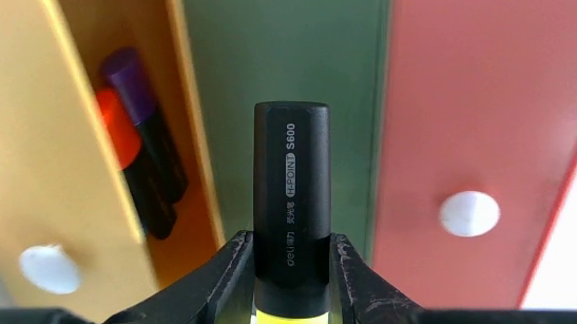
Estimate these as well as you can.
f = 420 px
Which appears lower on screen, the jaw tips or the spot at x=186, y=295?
the spot at x=186, y=295

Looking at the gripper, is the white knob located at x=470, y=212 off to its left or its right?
right

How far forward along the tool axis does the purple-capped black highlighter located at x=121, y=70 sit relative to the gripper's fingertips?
~9.9cm

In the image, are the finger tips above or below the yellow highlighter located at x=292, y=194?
below

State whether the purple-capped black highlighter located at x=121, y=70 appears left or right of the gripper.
left

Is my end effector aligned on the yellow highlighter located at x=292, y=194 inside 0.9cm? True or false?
false

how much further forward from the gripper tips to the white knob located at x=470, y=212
~1.8cm

